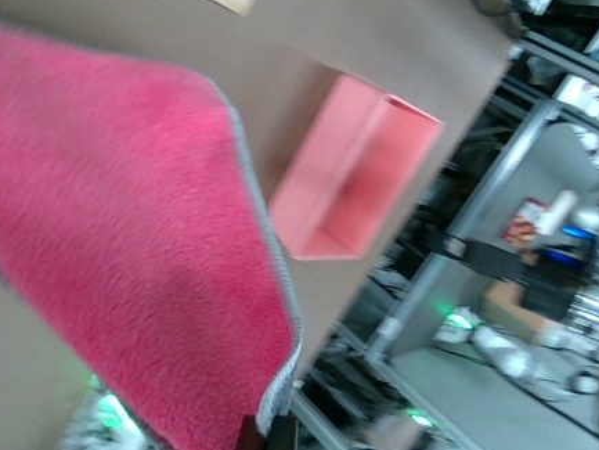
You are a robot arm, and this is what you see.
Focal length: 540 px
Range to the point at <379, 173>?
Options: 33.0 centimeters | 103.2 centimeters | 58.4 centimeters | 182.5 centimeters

103.2 centimeters

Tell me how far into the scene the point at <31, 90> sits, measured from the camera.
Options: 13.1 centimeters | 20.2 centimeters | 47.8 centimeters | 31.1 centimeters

31.1 centimeters

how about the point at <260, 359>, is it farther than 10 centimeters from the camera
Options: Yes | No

Yes

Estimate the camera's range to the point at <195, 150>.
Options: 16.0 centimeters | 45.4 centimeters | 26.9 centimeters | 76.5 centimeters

26.9 centimeters

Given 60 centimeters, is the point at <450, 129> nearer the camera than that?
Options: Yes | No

No

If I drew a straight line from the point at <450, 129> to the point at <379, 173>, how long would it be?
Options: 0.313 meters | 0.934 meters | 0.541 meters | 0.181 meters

0.313 meters

